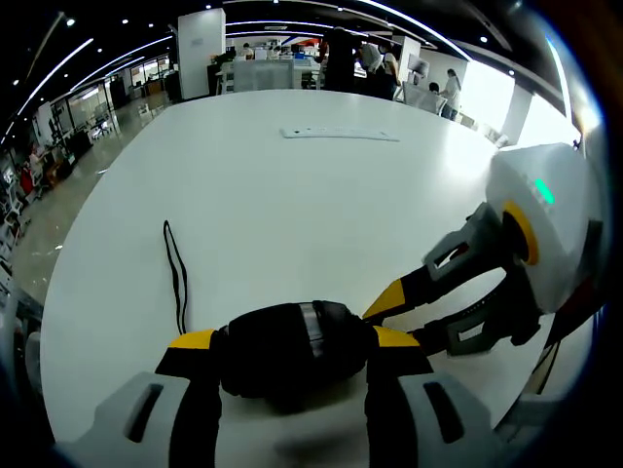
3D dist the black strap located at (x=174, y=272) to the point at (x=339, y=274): 6.7 inches.
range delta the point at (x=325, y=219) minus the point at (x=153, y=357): 4.8 inches.
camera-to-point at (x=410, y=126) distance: 23.2 inches.
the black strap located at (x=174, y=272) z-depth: 7.0 inches.
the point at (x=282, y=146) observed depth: 14.1 inches.
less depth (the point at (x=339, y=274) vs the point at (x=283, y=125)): The point at (x=339, y=274).
